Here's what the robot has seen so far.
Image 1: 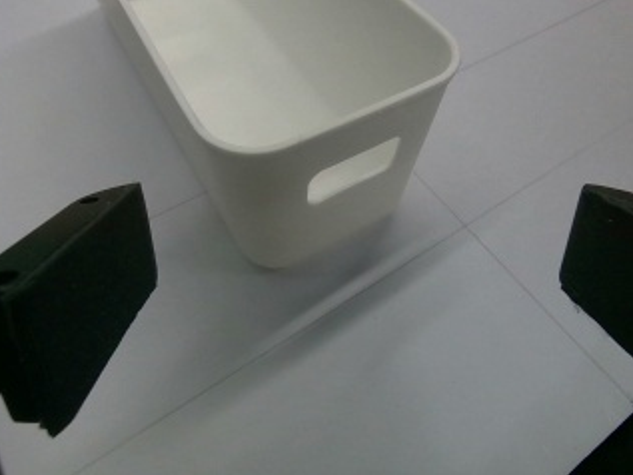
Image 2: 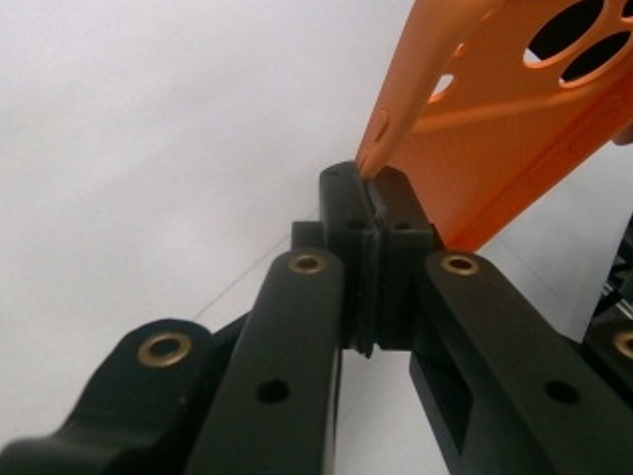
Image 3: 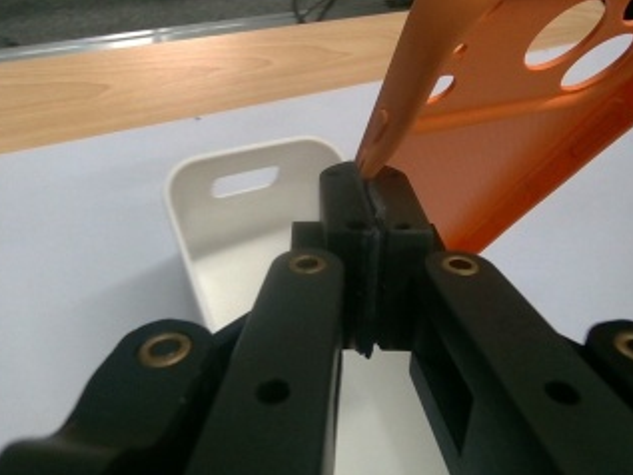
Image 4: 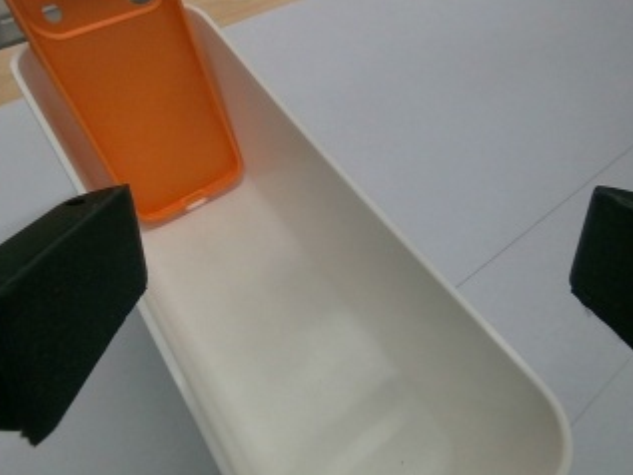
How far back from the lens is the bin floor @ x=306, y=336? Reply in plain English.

About 9.3 in.

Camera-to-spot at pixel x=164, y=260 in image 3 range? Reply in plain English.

The spot at pixel x=164, y=260 in image 3 sits about 11.3 in away.

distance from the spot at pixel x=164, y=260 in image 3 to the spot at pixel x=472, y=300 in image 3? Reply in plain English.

Approximately 9.9 in.

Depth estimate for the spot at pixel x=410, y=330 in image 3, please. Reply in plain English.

The spot at pixel x=410, y=330 in image 3 sits about 3.5 in away.

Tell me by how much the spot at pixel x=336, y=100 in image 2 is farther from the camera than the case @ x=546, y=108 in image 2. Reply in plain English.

7.7 in behind.

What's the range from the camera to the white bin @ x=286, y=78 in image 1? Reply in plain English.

Approximately 10.7 in.

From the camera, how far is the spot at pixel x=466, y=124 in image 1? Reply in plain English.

Approximately 10.2 in.

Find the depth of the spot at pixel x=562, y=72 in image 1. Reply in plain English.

Looks like 11.2 in.

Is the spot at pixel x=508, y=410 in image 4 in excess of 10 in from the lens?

no

